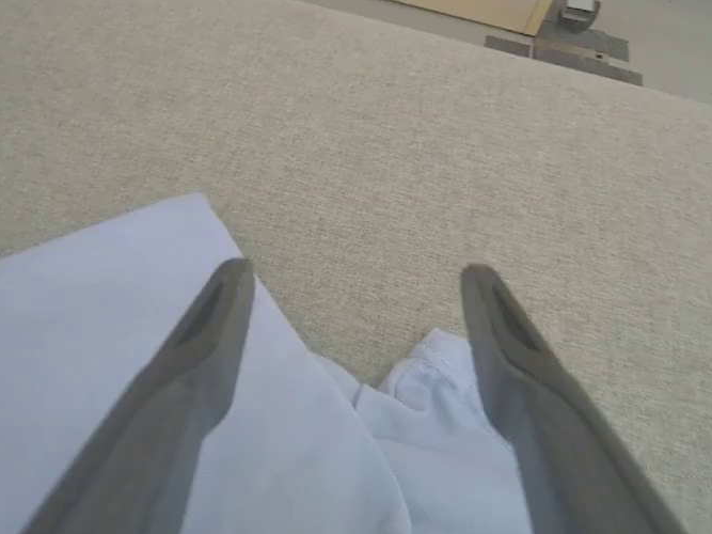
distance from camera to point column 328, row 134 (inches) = 10.0
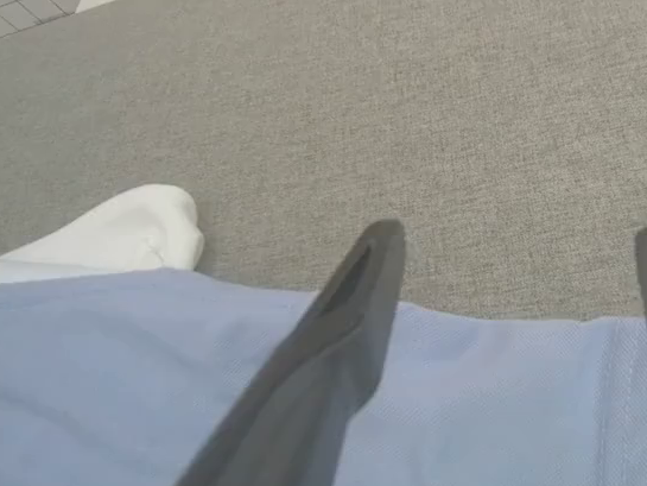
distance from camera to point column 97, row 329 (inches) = 9.1
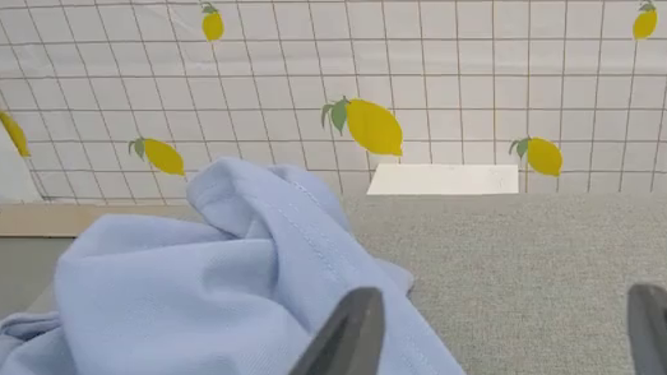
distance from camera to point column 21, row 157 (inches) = 42.3
